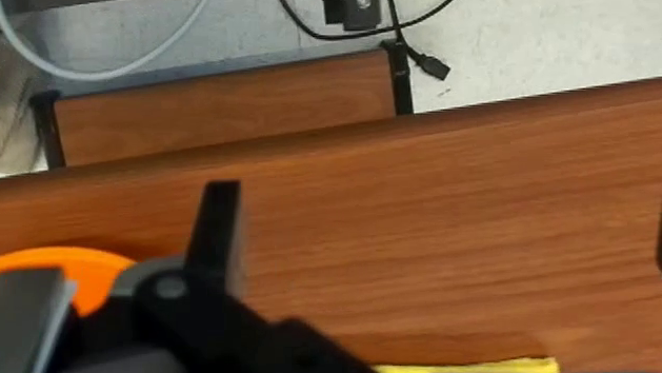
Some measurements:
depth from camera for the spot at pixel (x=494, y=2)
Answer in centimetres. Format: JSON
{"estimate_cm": 110.5}

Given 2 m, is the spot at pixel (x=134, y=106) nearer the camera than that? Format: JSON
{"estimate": true}

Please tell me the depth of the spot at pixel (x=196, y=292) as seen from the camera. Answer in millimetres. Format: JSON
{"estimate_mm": 114}

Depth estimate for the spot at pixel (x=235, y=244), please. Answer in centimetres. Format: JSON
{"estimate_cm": 13.4}

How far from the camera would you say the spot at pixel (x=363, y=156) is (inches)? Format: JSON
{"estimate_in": 15.4}

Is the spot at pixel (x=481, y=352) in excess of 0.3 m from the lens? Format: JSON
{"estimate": true}

